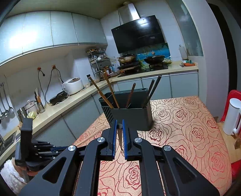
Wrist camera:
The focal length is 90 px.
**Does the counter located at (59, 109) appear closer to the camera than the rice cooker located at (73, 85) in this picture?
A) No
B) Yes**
B

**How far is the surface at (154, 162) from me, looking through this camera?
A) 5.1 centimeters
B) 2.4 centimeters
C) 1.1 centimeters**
A

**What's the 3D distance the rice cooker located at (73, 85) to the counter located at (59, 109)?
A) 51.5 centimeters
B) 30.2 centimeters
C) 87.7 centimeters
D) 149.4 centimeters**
A

